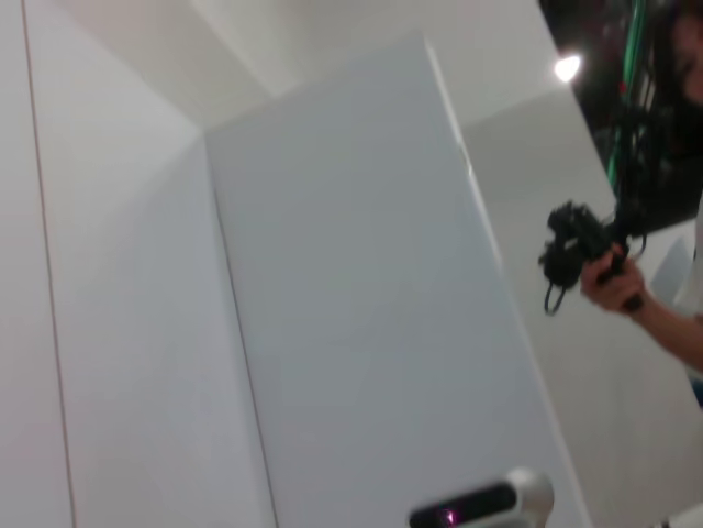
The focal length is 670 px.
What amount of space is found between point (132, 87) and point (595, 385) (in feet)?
4.939

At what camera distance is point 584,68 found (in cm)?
574.6

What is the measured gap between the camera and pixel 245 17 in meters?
1.916

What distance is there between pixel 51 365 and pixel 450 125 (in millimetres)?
638

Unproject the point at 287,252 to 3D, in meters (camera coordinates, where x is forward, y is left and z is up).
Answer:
(1.003, 0.086, 0.023)

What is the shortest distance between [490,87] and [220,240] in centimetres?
156.9

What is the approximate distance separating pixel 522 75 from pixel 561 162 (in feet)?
1.178

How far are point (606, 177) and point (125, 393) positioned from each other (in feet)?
5.814

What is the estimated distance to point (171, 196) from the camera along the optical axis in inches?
36.38

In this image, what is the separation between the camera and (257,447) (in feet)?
3.024

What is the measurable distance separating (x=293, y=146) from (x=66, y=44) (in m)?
0.365

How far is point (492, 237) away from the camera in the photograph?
932mm

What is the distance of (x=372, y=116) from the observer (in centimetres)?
102.3

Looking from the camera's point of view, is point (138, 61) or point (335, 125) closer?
point (335, 125)

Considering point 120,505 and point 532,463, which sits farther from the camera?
point 532,463

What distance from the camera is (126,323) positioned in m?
0.724

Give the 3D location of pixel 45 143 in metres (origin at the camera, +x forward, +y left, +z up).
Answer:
(0.690, 0.305, 0.127)

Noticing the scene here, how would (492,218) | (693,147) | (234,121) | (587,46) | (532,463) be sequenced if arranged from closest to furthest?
(532,463)
(234,121)
(693,147)
(492,218)
(587,46)

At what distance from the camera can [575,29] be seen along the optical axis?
5770 mm

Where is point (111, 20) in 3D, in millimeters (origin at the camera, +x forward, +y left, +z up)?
(1153, 397, 422)

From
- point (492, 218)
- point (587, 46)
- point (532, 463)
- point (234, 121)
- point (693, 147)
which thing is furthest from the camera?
point (587, 46)

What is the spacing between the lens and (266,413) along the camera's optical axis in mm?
944
